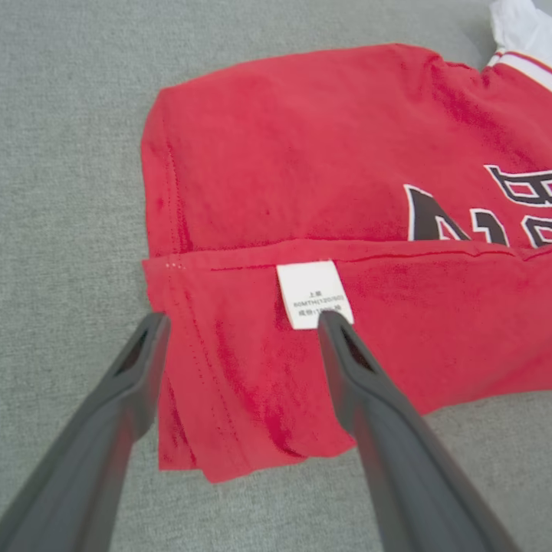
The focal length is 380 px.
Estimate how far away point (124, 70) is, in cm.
22.0
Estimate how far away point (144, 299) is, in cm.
17.8
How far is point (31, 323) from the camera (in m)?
0.166
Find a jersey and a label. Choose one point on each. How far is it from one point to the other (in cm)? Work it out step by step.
Jersey: at (296, 154), depth ≈ 19.4 cm
Label: at (313, 294), depth ≈ 16.2 cm
Difference in the image plane ≈ 6.9 cm
Depth difference = 19.4 - 16.2 = 3.2 cm
Straight-line distance = √(difference in the image plane² + depth difference²) = √(6.9² + 3.2²) = 7.6 cm
